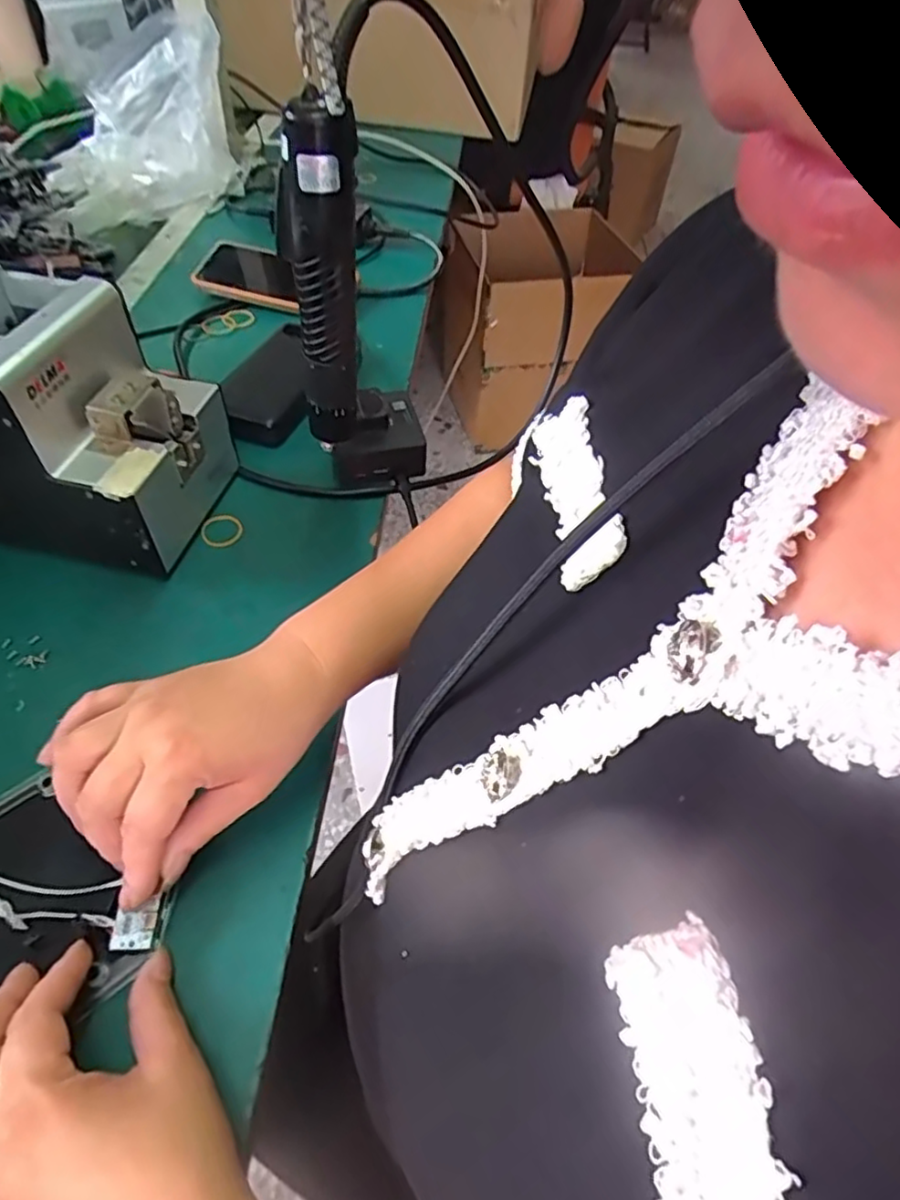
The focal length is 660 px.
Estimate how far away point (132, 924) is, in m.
0.31
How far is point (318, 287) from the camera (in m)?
0.39
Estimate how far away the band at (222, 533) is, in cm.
49.1
